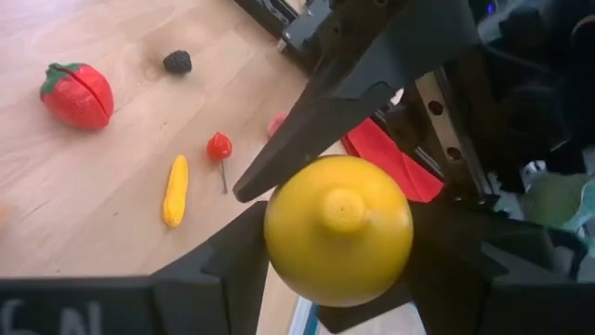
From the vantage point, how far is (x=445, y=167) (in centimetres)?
13.1

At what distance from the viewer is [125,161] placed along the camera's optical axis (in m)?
0.246

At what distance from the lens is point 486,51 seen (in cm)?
10.3

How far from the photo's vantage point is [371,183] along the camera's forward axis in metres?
0.084

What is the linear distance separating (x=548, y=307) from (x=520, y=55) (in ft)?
0.296

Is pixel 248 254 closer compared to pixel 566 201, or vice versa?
pixel 248 254

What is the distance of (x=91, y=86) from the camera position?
0.218 meters

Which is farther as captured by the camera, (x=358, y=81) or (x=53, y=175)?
(x=53, y=175)

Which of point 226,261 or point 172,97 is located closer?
point 226,261

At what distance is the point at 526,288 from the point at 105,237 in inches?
9.50

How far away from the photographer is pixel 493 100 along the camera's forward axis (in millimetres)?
106

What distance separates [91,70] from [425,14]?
0.773ft

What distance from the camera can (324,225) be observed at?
7.7 centimetres

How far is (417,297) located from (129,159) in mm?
241

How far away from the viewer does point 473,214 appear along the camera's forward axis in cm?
12.3

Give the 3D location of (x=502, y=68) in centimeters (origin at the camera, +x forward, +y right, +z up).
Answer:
(10.3, 7.1, 3.4)

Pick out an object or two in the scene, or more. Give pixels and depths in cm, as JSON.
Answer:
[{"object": "lemon", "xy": [338, 229], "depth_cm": 7.6}]

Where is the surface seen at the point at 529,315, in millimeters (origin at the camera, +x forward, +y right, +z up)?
(48, 38, -24)
